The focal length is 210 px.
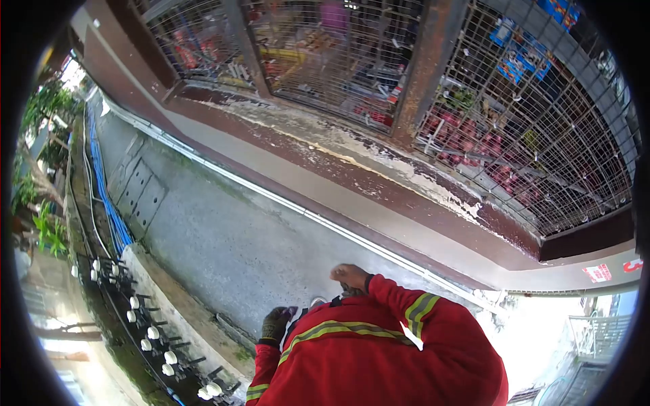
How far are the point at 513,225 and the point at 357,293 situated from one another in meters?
0.51

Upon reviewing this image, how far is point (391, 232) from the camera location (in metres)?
1.01

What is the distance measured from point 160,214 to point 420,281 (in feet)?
8.05

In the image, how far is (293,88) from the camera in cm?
46.7

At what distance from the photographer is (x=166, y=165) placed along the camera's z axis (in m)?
1.78

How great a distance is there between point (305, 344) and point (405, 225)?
75.7cm

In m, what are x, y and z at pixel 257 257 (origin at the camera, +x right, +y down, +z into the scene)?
(-0.553, 0.380, 1.461)

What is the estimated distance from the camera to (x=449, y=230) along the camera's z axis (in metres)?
0.53

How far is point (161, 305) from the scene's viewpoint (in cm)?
112.1

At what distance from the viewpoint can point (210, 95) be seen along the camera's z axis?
1.872 feet

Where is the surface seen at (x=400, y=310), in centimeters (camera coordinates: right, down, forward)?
(16.7, 25.1, 44.1)

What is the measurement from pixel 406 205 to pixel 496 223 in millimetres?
261

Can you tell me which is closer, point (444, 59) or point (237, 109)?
point (444, 59)

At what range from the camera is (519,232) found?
15.47 inches

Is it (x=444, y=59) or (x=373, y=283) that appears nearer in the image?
(x=444, y=59)

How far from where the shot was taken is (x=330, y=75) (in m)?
0.37

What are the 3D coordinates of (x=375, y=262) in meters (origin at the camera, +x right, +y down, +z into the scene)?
(0.286, 0.364, 1.315)

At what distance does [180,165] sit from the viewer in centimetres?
171.7

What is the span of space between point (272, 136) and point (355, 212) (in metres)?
0.60

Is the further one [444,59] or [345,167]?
[345,167]

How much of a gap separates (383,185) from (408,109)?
21.5 cm
